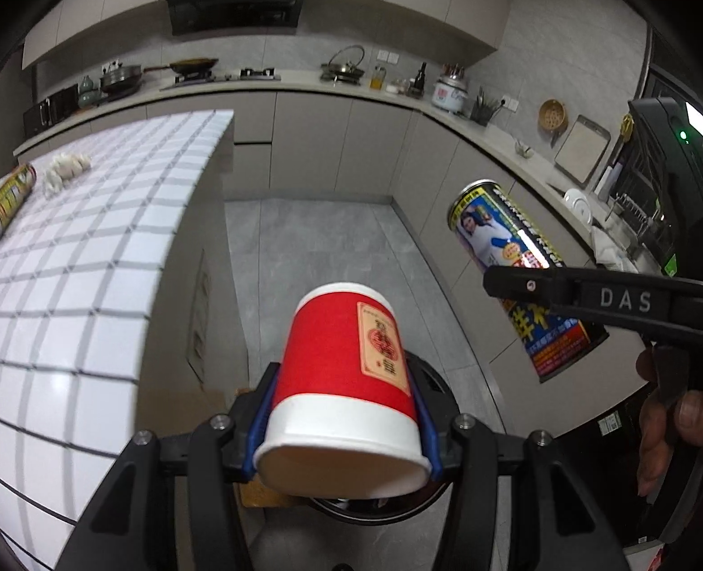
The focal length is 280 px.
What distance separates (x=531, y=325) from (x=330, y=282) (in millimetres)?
1243

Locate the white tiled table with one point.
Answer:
(80, 263)

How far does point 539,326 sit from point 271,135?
1.65 m

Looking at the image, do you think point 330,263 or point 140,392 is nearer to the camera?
point 140,392

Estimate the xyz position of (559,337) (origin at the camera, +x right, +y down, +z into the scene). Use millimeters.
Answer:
(107, 24, 109)

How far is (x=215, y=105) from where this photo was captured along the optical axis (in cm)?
112.9

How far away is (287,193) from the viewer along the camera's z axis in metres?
1.73

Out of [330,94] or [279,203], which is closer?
[330,94]

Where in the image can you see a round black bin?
[376,510]

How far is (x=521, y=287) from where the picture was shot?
0.12 meters

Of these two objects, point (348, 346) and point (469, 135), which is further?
point (469, 135)

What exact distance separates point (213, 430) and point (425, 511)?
41.13 inches

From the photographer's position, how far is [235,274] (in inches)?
49.44

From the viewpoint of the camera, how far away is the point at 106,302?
0.11 meters

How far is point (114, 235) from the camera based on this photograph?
0.15 m

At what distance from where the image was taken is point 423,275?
1538 millimetres

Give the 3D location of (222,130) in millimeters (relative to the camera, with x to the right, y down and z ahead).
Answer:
(-191, -238, 334)

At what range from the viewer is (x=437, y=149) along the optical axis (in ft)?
4.36
